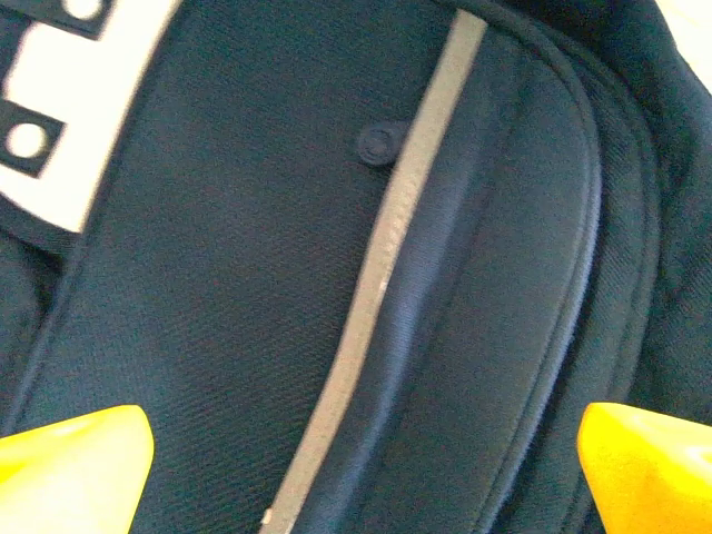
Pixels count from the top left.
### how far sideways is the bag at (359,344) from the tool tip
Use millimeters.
left: 1

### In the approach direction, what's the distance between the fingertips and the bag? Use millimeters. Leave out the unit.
40

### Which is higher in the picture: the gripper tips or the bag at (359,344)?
the bag at (359,344)

